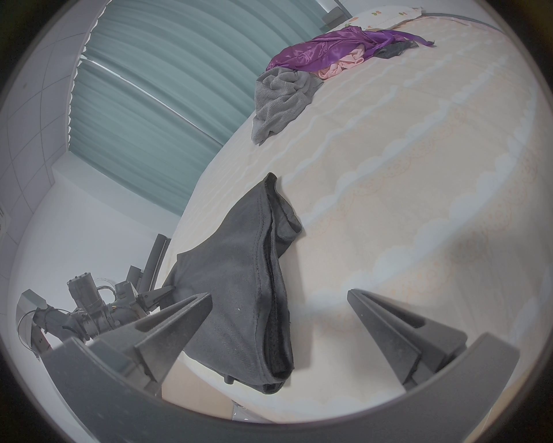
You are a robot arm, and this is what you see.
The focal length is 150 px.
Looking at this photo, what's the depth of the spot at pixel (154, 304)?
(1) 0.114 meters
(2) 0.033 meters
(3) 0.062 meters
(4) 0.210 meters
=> 4
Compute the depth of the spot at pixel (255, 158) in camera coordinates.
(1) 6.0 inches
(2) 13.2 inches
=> 2
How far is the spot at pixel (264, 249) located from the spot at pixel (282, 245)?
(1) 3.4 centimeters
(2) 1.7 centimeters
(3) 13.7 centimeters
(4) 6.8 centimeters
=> 2
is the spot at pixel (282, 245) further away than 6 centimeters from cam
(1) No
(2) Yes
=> 2
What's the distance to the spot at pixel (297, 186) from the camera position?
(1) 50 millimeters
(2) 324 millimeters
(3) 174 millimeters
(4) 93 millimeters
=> 3
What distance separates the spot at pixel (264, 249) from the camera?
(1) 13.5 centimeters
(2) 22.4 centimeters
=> 1
